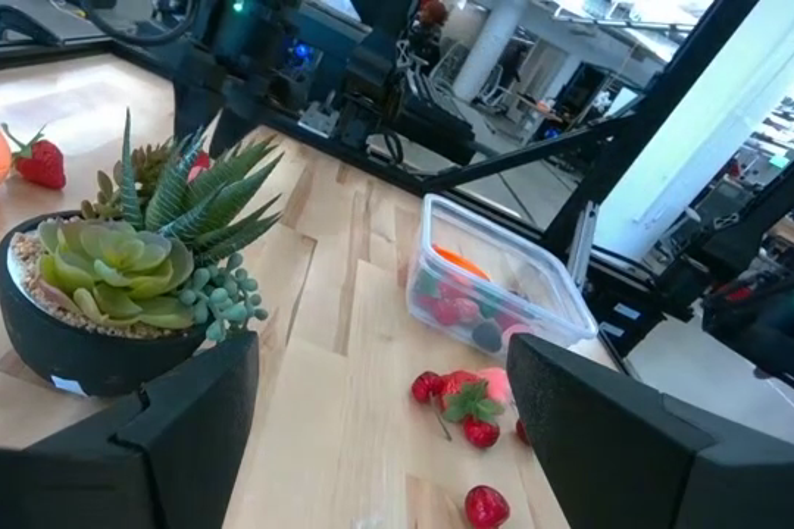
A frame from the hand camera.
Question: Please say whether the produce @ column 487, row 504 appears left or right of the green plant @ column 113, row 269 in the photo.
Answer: right

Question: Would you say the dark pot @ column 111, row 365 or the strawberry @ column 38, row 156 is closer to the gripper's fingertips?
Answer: dark pot

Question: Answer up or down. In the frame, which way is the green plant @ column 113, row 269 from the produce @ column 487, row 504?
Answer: up

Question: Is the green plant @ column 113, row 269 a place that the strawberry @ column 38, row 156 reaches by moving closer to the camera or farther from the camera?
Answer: closer

